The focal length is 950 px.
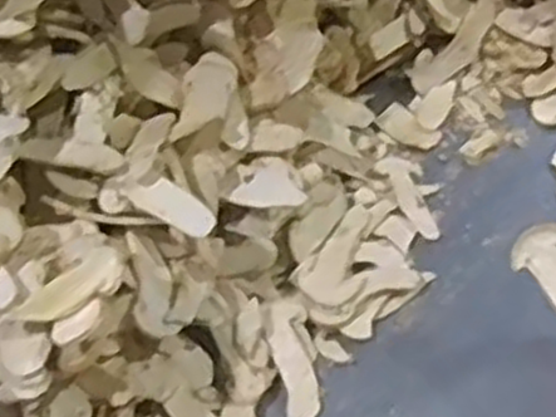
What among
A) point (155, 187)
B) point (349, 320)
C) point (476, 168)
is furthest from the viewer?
point (476, 168)

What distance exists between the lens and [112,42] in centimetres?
52.6

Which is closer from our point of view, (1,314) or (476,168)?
(1,314)

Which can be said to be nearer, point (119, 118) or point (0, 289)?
point (0, 289)

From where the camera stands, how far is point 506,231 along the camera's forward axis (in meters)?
0.599

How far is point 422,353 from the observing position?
0.561 metres

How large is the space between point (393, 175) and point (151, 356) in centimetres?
20.1

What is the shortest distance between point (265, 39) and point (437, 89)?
0.148m

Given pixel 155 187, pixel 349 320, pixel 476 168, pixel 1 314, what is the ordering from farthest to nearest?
1. pixel 476 168
2. pixel 349 320
3. pixel 155 187
4. pixel 1 314

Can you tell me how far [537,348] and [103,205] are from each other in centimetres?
26.4

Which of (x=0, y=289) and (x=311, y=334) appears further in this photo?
(x=311, y=334)

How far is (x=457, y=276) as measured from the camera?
58.3cm

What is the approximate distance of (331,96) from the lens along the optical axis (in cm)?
63.1

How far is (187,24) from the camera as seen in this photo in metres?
0.540

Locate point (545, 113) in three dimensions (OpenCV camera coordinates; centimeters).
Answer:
(18.2, -6.5, 63.6)

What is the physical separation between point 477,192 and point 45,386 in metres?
0.307

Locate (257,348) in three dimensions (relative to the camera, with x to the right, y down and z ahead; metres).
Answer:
(-0.012, 0.081, 0.552)

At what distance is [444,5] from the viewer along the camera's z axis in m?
0.642

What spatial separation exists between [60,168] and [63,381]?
118 mm

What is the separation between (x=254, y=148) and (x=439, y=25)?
0.180 meters

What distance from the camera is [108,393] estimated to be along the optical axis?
0.483 m

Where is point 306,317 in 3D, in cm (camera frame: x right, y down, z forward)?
(1.7, 6.5, 56.7)

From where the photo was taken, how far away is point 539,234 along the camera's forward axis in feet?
1.620
